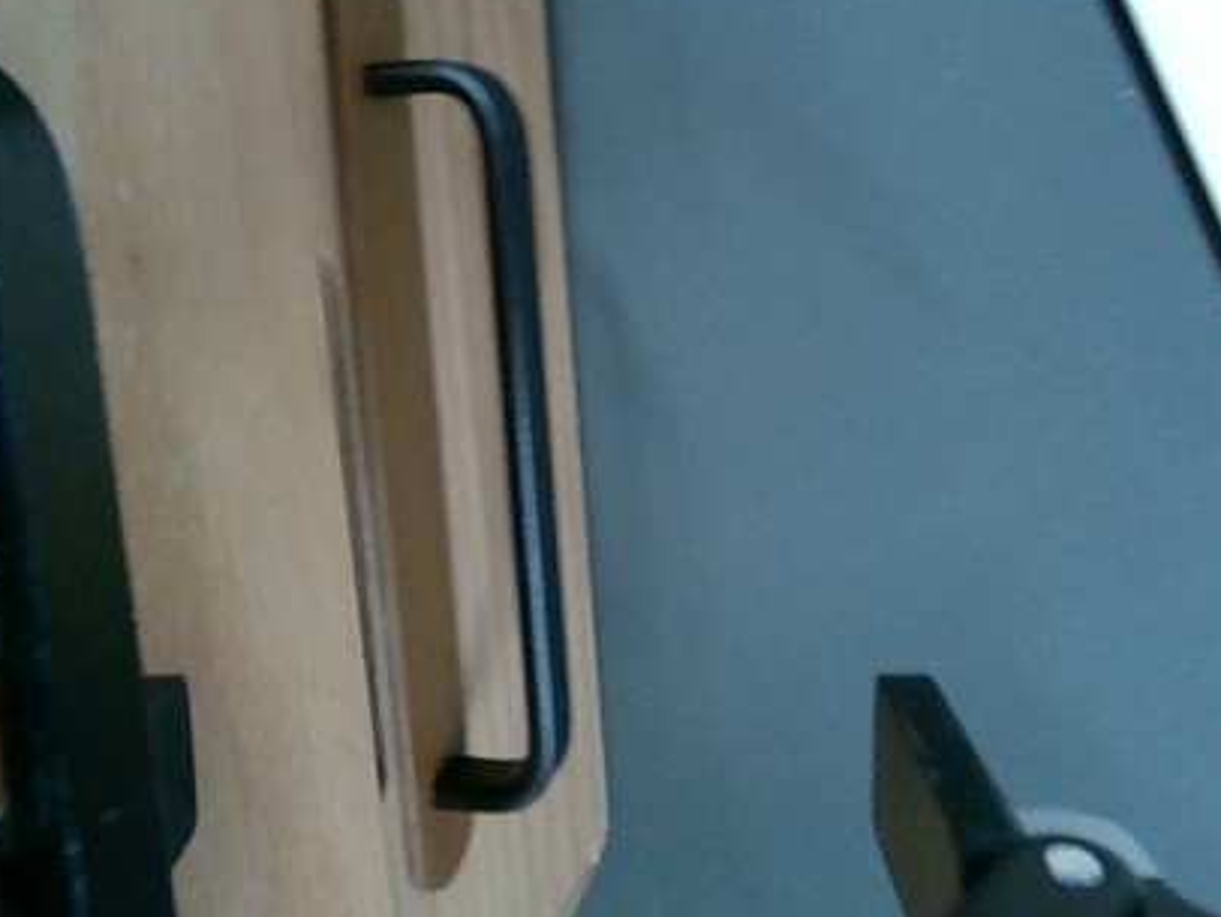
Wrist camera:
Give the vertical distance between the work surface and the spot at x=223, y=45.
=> 18.1 centimetres
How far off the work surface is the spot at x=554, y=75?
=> 0.0 centimetres
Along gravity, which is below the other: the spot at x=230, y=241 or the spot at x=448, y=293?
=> the spot at x=448, y=293
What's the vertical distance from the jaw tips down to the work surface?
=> 22.4 centimetres
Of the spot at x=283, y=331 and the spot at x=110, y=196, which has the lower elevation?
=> the spot at x=283, y=331
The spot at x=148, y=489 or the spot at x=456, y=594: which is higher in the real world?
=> the spot at x=148, y=489
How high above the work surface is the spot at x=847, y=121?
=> 0.0 centimetres
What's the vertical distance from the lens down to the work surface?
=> 35.6 centimetres
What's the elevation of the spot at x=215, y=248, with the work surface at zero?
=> 19.3 centimetres
